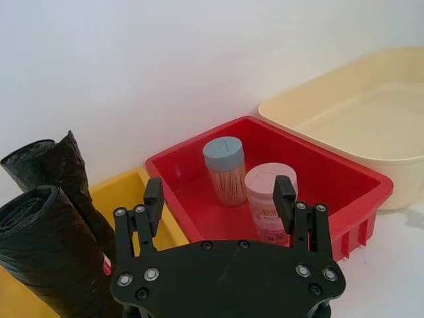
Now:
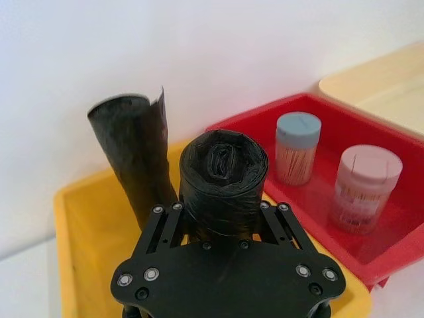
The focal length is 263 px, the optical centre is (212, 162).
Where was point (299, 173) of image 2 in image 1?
[232, 193]
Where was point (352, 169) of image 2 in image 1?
[250, 187]
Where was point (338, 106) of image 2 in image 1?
[271, 126]
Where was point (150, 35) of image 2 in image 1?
[77, 85]
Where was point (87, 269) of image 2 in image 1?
[19, 297]
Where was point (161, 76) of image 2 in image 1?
[95, 118]
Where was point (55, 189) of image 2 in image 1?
hidden
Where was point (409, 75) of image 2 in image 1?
[364, 86]
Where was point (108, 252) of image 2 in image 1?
hidden
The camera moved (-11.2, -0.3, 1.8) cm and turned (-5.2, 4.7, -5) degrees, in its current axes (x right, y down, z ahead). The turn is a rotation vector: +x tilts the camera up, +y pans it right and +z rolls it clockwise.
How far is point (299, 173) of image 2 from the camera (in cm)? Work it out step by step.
Match in image 1: (232, 193)
Lens distortion: small
With the camera's turn undone = (232, 193) rotated by (5.2, -4.7, 5) degrees = (209, 170)
Parallax in x = 209 − 299 = -90 px
Pixels from centre = 209 − 212 = -3 px
Depth = (focal length × move right − pixels from centre × move ahead) ÷ parallax = (263 × (-11.2) − (-3) × 1.8) ÷ (-90) = (-2945.6 − (-5.4)) ÷ (-90) = -2940.2 ÷ (-90) = 32.7 cm
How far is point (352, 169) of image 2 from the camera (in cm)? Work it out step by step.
Match in image 1: (250, 187)
Lens distortion: small
With the camera's turn undone = (250, 187) rotated by (5.2, -4.7, 5) degrees = (227, 165)
Parallax in x = 227 − 352 = -125 px
Pixels from centre = 227 − 212 = 15 px
Depth = (focal length × move right − pixels from centre × move ahead) ÷ parallax = (263 × (-11.2) − 15 × 1.8) ÷ (-125) = (-2945.6 − 27) ÷ (-125) = -2972.6 ÷ (-125) = 23.8 cm
